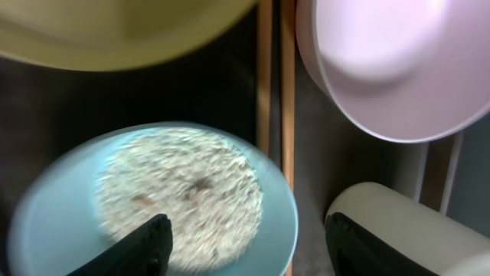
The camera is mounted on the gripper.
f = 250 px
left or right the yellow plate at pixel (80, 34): Left.
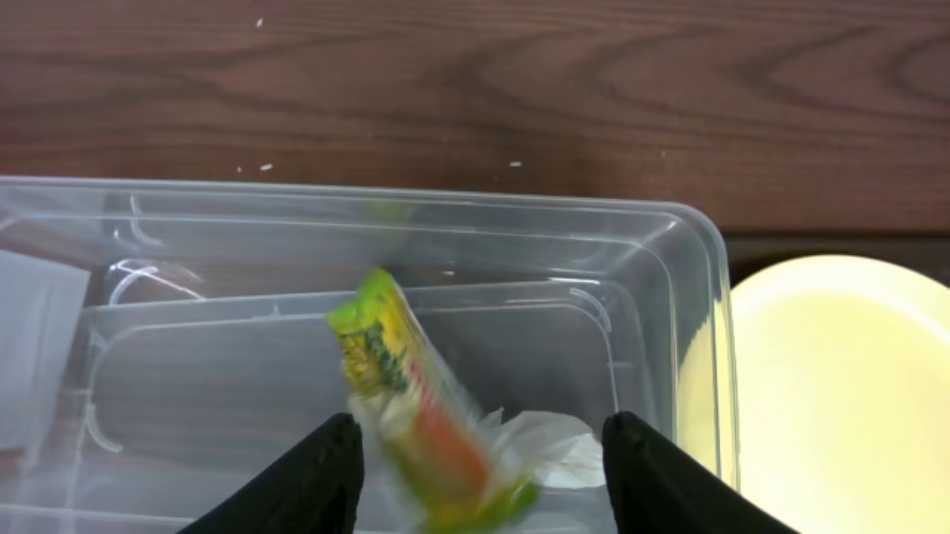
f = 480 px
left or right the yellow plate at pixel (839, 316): Right.
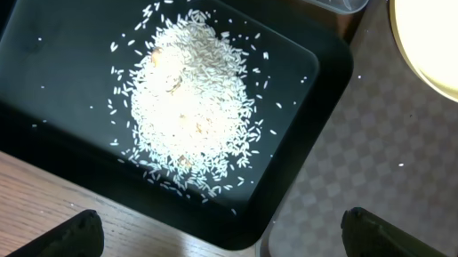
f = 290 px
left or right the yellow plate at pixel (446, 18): Right.
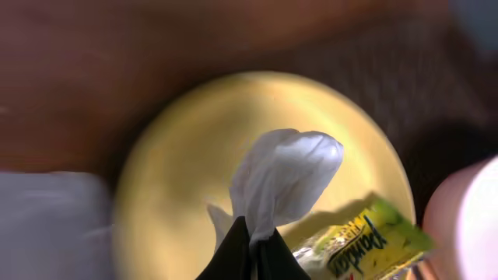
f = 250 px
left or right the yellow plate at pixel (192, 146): Left.
